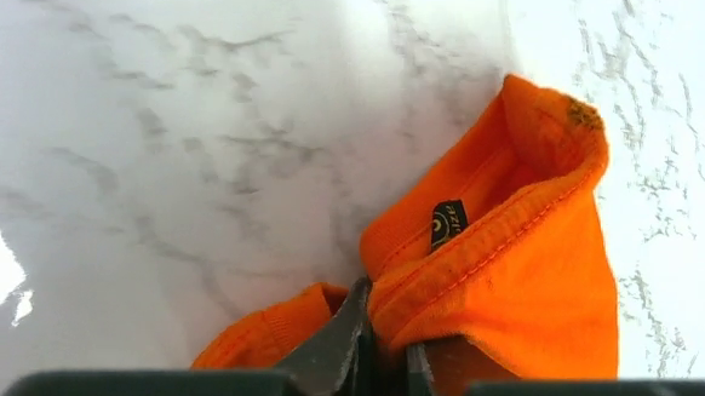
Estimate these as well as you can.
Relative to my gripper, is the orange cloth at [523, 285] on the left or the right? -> right
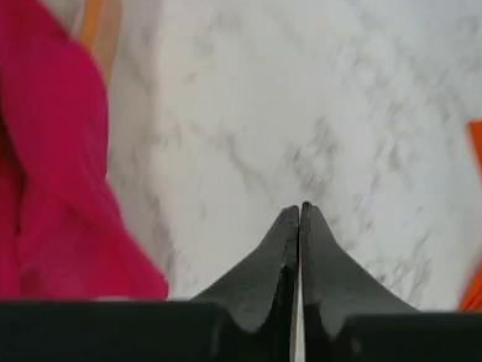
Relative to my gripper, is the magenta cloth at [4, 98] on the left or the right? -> left
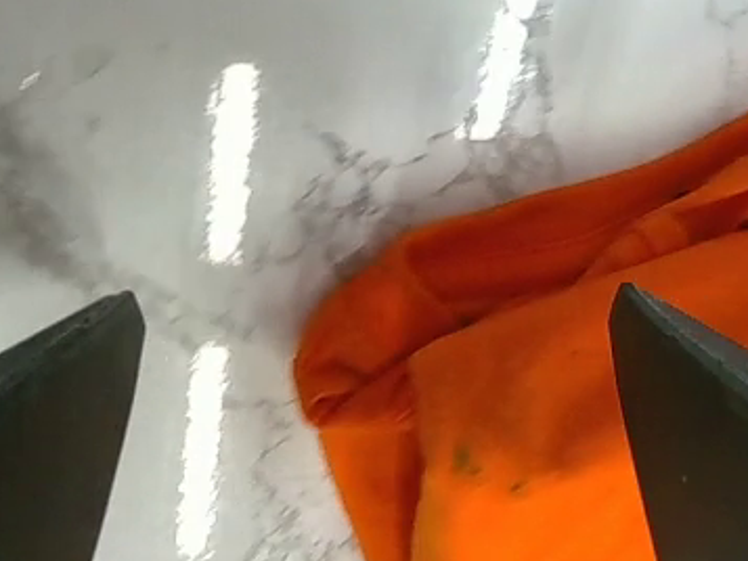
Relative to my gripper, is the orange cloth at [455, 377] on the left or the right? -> right
